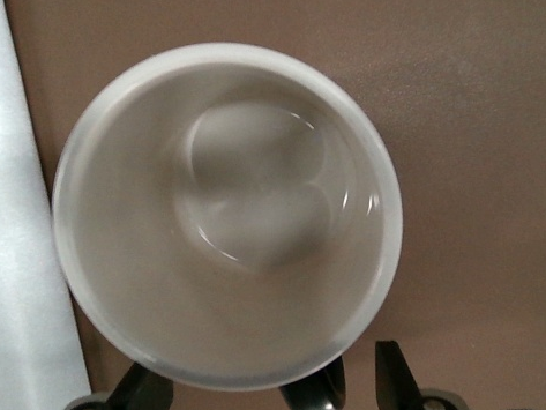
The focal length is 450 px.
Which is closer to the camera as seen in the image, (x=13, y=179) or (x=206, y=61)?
(x=206, y=61)

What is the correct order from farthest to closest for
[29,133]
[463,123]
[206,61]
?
[29,133] > [463,123] > [206,61]

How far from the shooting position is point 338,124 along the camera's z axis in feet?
0.577

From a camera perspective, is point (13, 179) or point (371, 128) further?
point (13, 179)

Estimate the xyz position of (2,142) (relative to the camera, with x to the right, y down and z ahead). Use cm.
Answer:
(-12.7, -3.0, 21.8)

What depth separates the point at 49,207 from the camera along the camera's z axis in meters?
0.221

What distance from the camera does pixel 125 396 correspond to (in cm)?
12.3

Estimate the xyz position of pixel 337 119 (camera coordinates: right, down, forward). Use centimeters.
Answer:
(2.4, -3.1, 16.1)

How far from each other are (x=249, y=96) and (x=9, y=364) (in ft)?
0.606

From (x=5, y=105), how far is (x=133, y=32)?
70 mm

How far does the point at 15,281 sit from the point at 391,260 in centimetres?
19.2

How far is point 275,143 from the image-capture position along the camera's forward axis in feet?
0.666

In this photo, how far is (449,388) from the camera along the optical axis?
214 millimetres

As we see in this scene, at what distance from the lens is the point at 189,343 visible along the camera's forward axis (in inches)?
5.62

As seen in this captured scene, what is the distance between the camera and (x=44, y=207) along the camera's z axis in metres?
0.221

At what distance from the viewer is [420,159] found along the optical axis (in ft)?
0.647

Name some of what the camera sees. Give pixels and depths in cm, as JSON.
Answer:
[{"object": "black handle", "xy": [318, 394], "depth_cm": 15.9}, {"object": "mug", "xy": [226, 215], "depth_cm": 21.0}]

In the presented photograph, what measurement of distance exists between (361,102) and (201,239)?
9.6 cm
